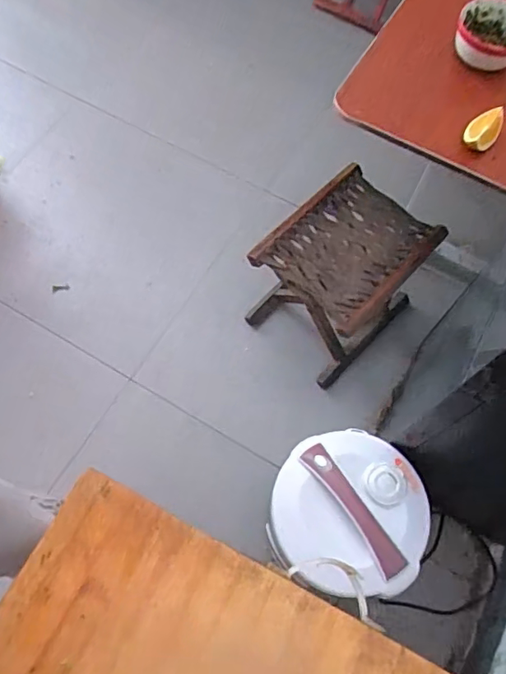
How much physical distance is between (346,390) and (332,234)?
369 millimetres

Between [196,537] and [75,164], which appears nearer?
[196,537]

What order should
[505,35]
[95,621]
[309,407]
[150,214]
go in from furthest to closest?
1. [150,214]
2. [309,407]
3. [505,35]
4. [95,621]

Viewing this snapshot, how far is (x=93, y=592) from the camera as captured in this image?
1.155ft

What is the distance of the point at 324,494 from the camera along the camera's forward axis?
2.879ft

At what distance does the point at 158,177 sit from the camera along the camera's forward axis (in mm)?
1392

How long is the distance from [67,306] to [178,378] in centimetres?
29.6

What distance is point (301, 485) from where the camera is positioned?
0.886 meters

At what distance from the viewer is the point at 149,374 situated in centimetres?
123.4

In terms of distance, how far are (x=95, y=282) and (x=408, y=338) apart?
0.728 m

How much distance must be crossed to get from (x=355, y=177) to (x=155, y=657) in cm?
89.5

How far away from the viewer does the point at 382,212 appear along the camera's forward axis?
1038mm

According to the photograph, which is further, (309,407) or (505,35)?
(309,407)

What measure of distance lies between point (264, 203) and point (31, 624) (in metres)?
1.180

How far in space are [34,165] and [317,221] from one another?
747mm

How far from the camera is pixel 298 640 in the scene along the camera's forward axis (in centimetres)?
34.0

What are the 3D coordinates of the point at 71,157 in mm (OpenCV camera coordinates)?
(-438, -432, 1324)

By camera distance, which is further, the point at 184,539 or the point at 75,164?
the point at 75,164

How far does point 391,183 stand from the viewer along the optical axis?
1310 millimetres

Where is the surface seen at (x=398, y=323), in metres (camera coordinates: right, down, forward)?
(0.332, -0.032, 1.261)

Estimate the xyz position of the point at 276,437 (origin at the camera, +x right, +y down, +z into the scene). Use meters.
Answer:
(0.050, 0.220, 1.213)

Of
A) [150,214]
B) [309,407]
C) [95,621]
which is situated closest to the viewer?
[95,621]

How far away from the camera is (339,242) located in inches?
40.30
